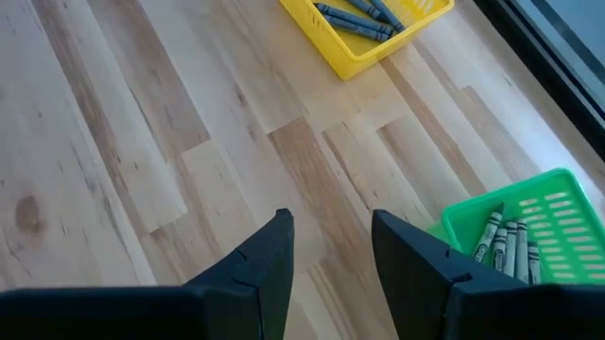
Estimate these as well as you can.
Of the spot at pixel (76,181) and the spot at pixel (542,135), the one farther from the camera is the spot at pixel (542,135).
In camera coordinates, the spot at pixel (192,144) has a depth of 27 centimeters.
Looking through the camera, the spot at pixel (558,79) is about 30 centimeters away.
